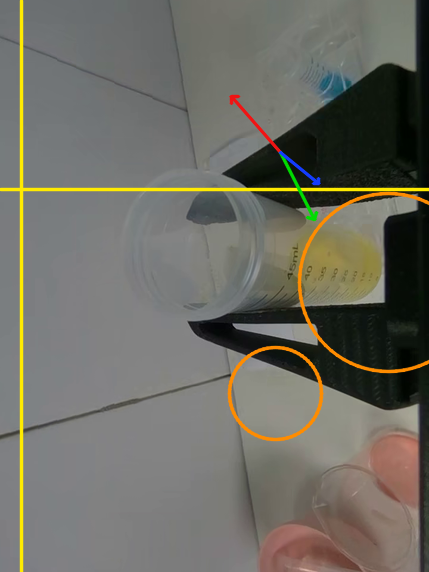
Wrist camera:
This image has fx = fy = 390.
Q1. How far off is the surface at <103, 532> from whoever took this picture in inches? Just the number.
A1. 14.5

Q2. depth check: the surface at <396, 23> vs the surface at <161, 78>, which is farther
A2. surface at <161, 78>

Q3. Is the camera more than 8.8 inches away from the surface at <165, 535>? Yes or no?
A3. Yes

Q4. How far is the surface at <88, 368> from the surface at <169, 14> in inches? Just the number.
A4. 21.7

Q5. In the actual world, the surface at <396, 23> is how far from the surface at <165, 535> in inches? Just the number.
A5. 22.8

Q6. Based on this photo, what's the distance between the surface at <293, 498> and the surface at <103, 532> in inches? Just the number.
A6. 9.1

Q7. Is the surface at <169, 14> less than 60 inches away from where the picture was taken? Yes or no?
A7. Yes

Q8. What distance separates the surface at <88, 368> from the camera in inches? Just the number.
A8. 15.6

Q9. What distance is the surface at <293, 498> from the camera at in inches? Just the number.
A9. 18.6

